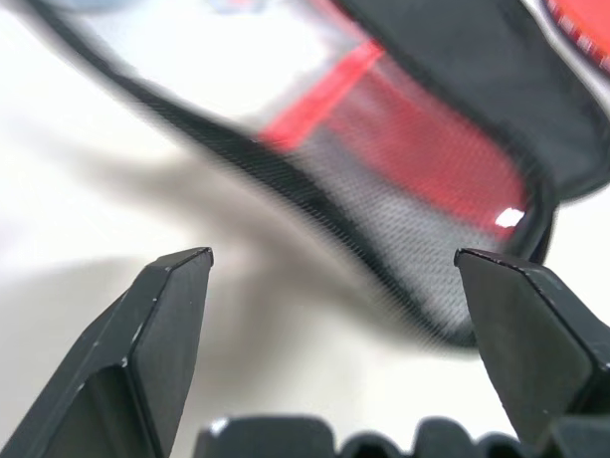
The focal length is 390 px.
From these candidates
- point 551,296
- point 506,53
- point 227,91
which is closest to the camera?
point 551,296

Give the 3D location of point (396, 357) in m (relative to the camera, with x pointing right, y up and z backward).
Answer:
(0.031, -0.044, -0.132)

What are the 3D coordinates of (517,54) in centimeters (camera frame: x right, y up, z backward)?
(14.2, 11.7, -25.9)

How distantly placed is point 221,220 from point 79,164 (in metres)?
0.05

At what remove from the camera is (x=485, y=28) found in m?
0.26

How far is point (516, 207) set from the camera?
176 mm

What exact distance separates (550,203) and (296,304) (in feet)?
0.44

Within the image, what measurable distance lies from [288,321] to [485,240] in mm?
88

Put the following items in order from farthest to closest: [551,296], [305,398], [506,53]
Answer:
1. [506,53]
2. [305,398]
3. [551,296]

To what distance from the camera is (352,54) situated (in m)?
0.20

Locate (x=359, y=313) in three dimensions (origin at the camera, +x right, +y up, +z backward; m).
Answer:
(0.019, -0.029, -0.138)

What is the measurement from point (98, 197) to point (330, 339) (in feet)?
0.30

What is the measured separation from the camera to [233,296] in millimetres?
128

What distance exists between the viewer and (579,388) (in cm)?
6.1

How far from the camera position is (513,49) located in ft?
0.85

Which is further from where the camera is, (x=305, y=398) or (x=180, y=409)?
(x=305, y=398)

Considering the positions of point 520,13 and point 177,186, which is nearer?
point 177,186

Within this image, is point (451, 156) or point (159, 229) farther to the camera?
point (451, 156)

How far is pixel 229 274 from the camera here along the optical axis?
0.429 feet

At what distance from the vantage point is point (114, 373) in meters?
0.06

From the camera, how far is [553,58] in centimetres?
27.2

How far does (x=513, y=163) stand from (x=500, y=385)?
14.0 centimetres

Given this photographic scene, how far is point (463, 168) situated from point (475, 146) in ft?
0.06
